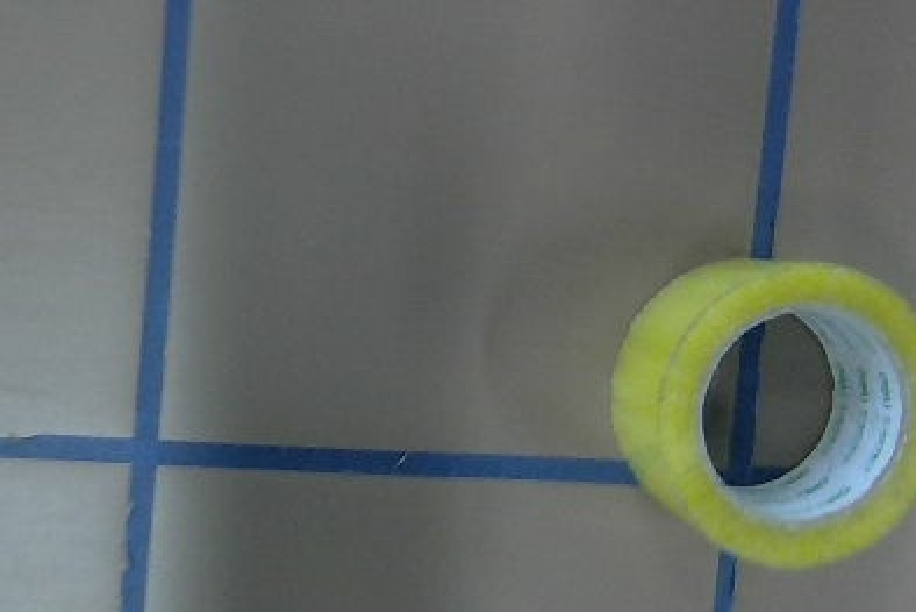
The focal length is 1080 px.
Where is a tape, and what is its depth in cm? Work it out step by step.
Position in the image: (870, 466)
Endpoints: (779, 261), (779, 566)
Span in pixels = 566 - 261 = 305 px
Real span ≈ 11.0 cm
Depth = focal length · real span / span in pixels = 1080 · 11.0 / 305 = 39.0 cm
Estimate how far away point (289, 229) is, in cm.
41.4
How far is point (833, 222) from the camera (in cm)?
43.3
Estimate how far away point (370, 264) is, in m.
0.418
